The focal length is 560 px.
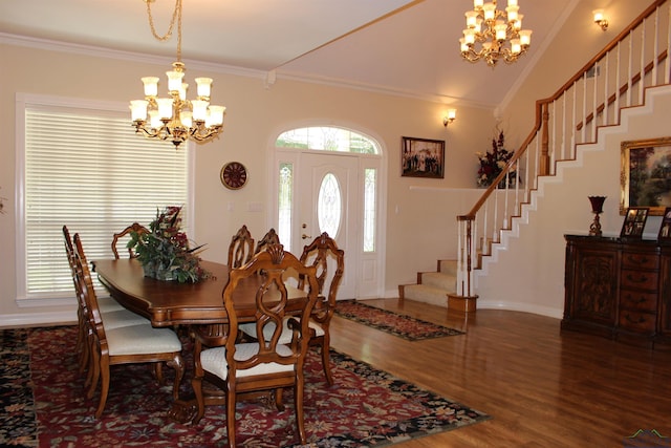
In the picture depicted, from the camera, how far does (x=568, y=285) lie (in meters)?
5.84

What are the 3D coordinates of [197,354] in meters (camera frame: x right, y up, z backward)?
(-0.75, -0.71, -3.04)

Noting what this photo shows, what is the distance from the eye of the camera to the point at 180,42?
5473 mm

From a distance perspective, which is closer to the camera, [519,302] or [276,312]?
[276,312]

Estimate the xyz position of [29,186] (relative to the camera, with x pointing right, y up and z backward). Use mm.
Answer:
(-3069, 379, -5578)

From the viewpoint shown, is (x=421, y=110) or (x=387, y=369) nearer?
(x=387, y=369)

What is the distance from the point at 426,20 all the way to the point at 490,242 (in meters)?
2.91

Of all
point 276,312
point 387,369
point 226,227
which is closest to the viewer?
point 276,312

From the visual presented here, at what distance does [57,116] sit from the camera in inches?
224

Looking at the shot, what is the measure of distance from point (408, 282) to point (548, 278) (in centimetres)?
200

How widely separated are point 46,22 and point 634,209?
19.2ft

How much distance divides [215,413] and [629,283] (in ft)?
13.4

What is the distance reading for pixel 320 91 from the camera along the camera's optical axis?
7.13 metres

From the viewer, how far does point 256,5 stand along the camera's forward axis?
4508 millimetres

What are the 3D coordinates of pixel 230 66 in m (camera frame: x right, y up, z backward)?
(-1.22, 1.82, -6.42)

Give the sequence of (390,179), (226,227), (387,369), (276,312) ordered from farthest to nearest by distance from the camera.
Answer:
(390,179) → (226,227) → (387,369) → (276,312)

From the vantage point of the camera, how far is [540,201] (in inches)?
265

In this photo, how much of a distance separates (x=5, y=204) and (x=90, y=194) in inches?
30.7

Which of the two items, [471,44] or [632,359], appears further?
[471,44]

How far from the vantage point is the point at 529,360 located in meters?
4.64

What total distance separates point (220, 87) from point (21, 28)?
6.71 feet

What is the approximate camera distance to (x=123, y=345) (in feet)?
10.4

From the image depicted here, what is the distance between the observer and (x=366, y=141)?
760cm
